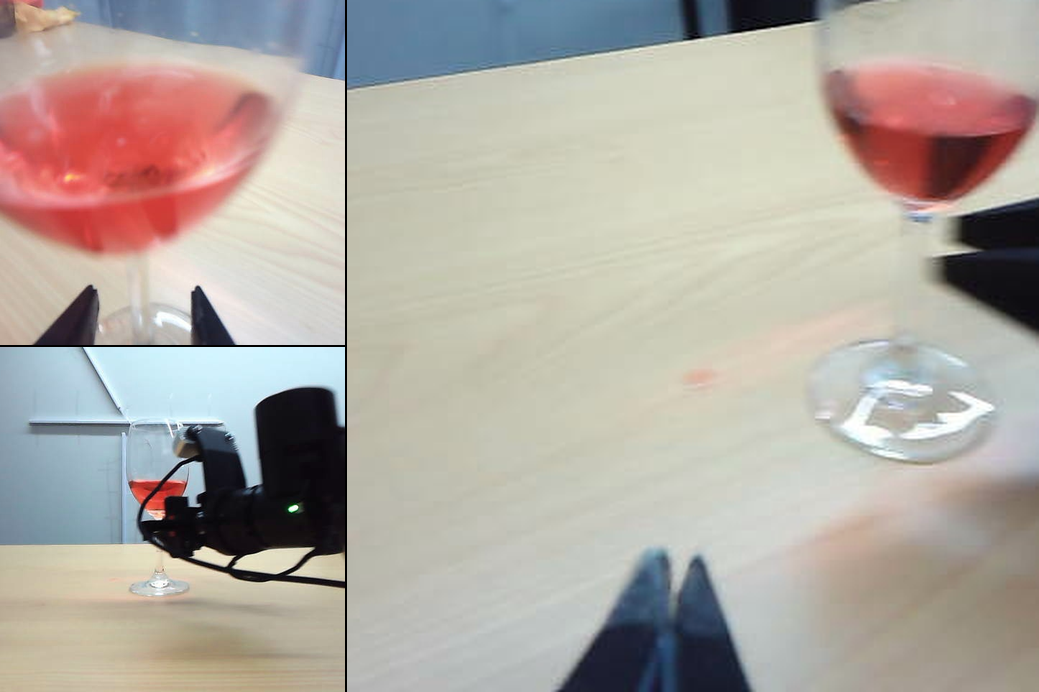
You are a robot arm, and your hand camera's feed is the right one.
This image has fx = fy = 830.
What's the along-axis gap between the gripper tips and the goblet near [942, 123]? -> Around 6.9 inches
sideways offset the goblet near [942, 123] vs gripper -> Right by 2.5 inches
